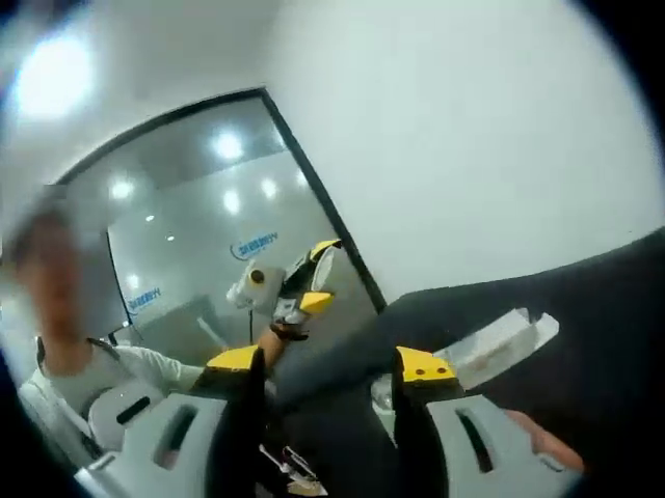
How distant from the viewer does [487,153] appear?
1.389 feet

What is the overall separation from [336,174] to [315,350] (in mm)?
841

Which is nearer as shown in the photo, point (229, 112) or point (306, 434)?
point (306, 434)

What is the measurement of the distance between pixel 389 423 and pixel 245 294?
0.253m

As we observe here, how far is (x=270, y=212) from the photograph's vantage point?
3.411 feet

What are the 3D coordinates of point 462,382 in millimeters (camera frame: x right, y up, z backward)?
(215, -220, -262)

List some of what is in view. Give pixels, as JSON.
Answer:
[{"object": "table", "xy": [582, 301]}, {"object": "clear plastic box", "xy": [499, 337]}, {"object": "glass wall", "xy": [208, 228]}, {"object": "person", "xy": [62, 363]}]

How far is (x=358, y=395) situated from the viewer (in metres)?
0.417

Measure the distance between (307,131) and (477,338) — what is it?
1.130 metres

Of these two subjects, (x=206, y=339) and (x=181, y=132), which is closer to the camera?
(x=206, y=339)

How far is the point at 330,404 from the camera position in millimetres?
427

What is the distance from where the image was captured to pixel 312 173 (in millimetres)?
1133

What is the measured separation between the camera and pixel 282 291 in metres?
0.334

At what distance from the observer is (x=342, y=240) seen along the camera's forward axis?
1.136m

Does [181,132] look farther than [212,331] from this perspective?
Yes

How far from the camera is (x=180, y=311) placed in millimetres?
784

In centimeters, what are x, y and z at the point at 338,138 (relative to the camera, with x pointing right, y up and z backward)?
(2.8, 48.1, -87.3)

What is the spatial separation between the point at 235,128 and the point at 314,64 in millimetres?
595
